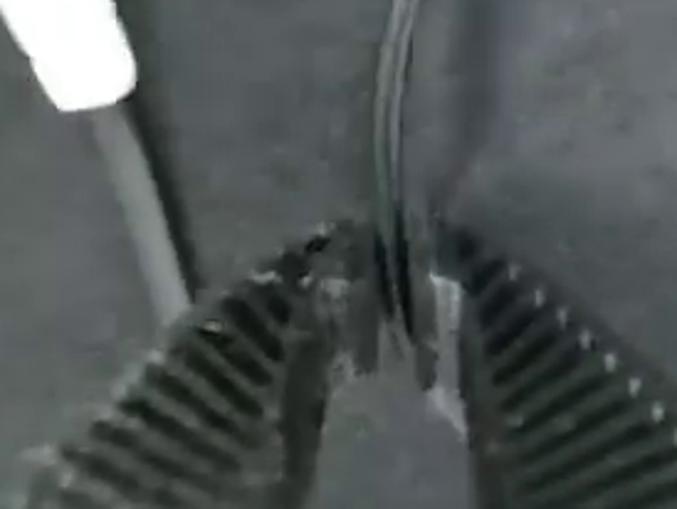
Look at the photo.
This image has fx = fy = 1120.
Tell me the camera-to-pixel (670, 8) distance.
Around 118 mm
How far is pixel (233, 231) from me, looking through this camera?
Around 141 mm
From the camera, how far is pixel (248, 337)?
Around 113 mm
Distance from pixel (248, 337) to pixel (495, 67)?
Around 41 mm
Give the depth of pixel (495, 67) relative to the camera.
Around 125 mm
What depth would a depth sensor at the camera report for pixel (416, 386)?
Around 152 mm
